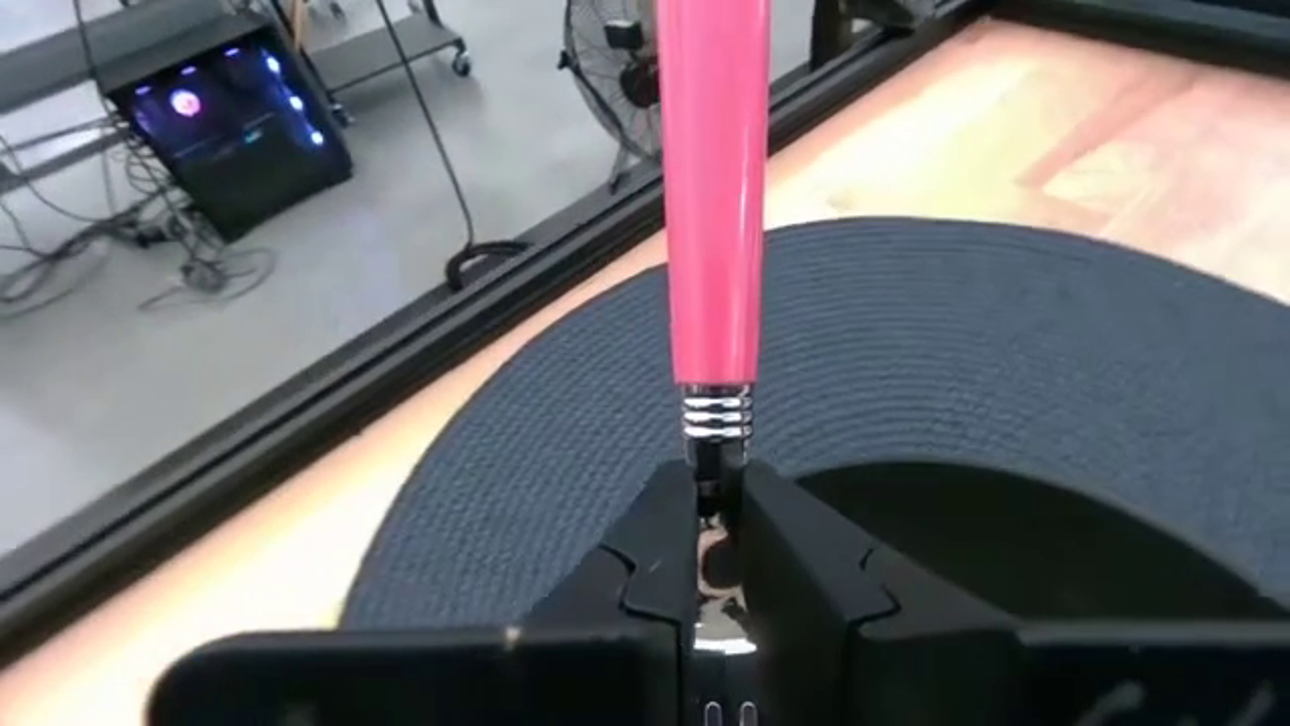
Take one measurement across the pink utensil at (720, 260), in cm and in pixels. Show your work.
Real span ≈ 1.3 cm
Edge pixels: (670, 260), (760, 260)
Apparent span = 760 − 670 = 90 px
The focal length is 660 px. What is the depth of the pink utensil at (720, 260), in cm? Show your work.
Distance = focal length × real span / apparent span = 660 × 1.3 / 90 = 9.5 cm
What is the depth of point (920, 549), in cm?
14.5
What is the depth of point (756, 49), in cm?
8.7
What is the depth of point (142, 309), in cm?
181.9
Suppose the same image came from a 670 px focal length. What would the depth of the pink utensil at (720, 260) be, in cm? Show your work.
Distance = focal length × real span / apparent span = 670 × 1.3 / 90 = 9.7 cm
